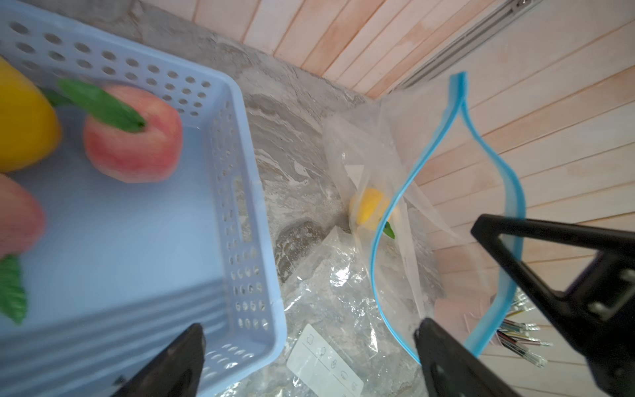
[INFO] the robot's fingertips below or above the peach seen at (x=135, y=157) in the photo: Below
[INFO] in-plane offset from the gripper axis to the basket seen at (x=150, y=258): 15 centimeters left and 5 centimeters down
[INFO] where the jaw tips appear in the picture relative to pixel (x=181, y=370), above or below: Above
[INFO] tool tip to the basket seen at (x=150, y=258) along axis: 10 centimeters
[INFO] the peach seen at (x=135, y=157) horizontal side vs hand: Left
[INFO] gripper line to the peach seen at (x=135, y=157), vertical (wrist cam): 4 centimeters up
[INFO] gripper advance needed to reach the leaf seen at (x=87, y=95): 11 centimeters
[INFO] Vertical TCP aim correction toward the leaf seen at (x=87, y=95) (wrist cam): Up
